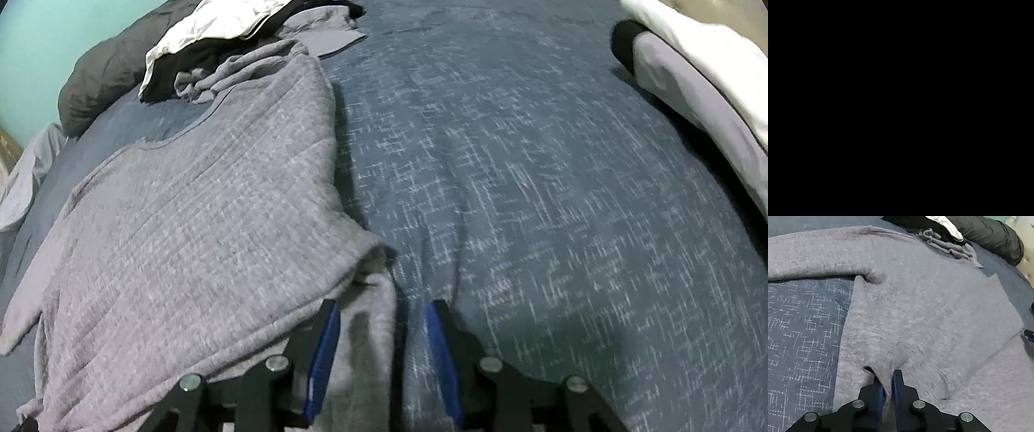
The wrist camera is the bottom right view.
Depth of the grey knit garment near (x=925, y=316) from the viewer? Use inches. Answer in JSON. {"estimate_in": 8.9}
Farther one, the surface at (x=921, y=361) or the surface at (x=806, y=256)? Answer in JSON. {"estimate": "surface at (x=806, y=256)"}
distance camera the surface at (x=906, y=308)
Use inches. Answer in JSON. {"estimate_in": 8.7}
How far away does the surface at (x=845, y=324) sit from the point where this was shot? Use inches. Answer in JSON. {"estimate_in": 6.6}
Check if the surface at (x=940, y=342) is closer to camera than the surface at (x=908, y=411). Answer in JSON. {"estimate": false}
